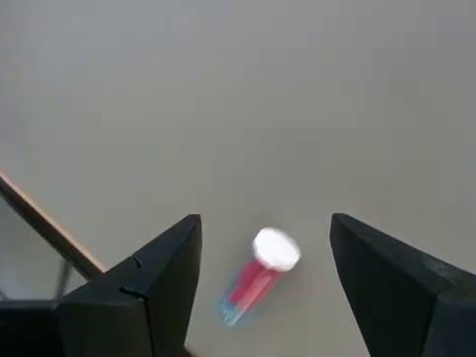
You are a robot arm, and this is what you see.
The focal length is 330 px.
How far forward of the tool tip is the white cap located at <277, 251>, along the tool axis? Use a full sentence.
The forward distance from the fingertips along the gripper's axis to the white cap located at <277, 251> is 5.4 cm.
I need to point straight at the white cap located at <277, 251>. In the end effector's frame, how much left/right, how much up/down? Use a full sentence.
Aligning the claw with the white cap located at <277, 251> in the end effector's frame takes 0.8 cm right and 4.4 cm down.
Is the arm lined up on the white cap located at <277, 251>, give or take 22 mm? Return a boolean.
False
